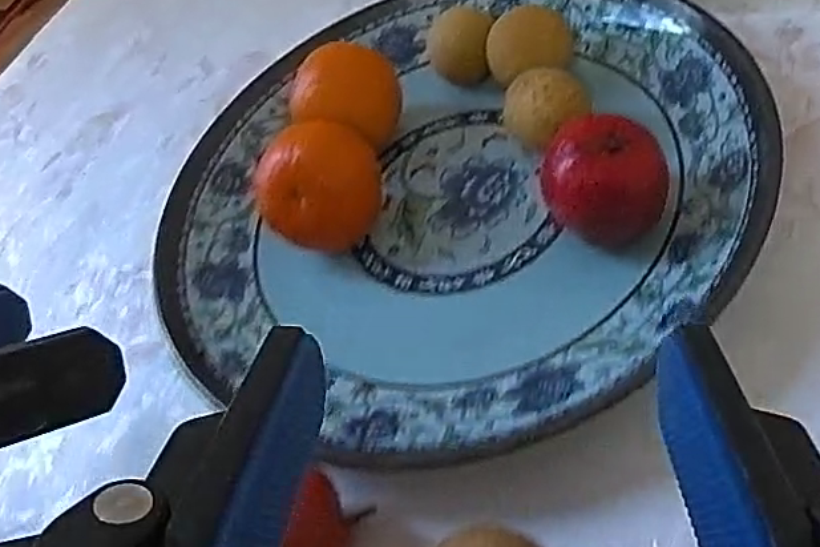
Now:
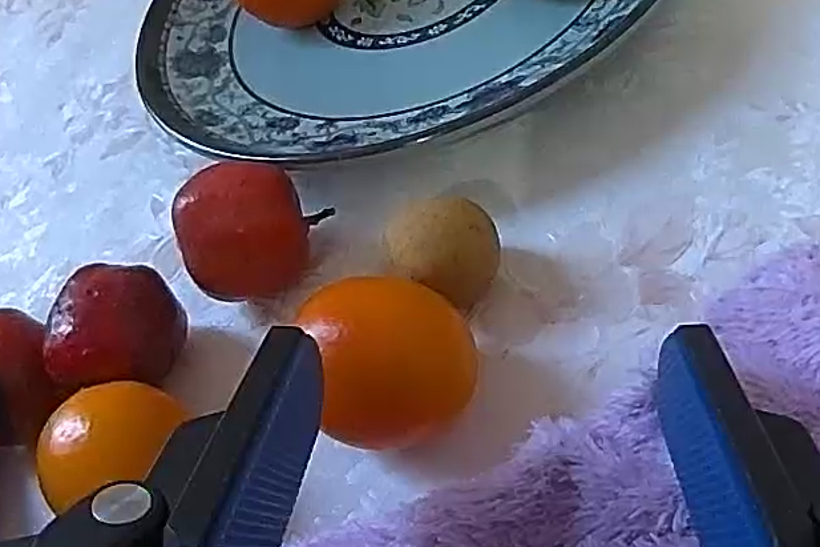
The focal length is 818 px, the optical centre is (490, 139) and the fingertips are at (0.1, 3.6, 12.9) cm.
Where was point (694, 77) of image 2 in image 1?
[758, 366]
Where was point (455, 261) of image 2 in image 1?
out of view
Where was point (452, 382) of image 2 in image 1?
out of view
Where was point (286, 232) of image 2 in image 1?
[326, 543]
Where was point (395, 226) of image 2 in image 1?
out of view
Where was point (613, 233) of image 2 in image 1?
out of view
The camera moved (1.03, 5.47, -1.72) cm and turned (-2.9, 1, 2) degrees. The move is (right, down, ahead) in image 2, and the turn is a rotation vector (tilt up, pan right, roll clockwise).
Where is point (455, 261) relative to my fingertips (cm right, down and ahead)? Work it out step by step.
Same point in image 1: out of view, so can't triangulate
Depth by eye: about 15.3 cm
Right of the camera = (x - centre x) * depth / focal length = (455 - 490) * 15.3 / 818 = -0.7 cm
Down from the camera = (y - centre y) * depth / focal length = (261 - 139) * 15.3 / 818 = 2.3 cm
Offset = (right, down, depth) - fingertips = (-0.7, 2.3, 15.3) - (0.1, 3.6, 12.9) = (-0.8, -1.3, 2.4) cm
Would the fingertips close on that exact spot? no
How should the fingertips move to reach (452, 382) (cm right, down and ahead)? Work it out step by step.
Same point in image 1: out of view, so can't triangulate
Depth by eye: about 13.3 cm
Right of the camera: about -0.6 cm
Down from the camera: about 4.1 cm
Offset = (right, down, depth) - fingertips = (-0.6, 4.1, 13.3) - (0.1, 3.6, 12.9) = (-0.7, 0.5, 0.4) cm
Would the fingertips close on that exact spot? yes
